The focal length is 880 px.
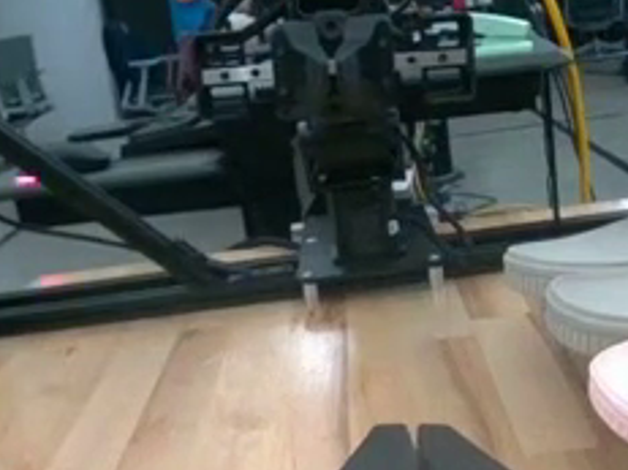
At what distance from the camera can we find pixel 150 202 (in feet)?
3.64

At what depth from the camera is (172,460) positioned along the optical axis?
1.674 ft

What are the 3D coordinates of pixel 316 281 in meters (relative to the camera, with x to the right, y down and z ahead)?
(0.003, 0.040, 0.736)

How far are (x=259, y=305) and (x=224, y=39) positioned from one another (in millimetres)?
251

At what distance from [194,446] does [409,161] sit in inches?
13.40

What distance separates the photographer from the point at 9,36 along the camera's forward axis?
16.534ft

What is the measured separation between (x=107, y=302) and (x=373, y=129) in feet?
0.91

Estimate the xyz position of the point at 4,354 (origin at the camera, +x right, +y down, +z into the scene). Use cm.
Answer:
(-25.7, 10.0, 73.2)

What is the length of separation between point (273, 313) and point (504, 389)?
0.826 feet

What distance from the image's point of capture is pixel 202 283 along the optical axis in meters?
0.78

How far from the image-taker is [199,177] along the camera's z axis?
110.8 centimetres

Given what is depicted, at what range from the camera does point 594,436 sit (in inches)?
18.23

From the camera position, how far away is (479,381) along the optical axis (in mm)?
552

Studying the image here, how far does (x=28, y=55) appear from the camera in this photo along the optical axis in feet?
16.53

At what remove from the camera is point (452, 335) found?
635mm

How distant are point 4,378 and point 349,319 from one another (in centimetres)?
27.3

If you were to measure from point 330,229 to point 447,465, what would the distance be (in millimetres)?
729

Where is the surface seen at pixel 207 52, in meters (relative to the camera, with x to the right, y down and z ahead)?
(-0.070, -0.121, 0.603)
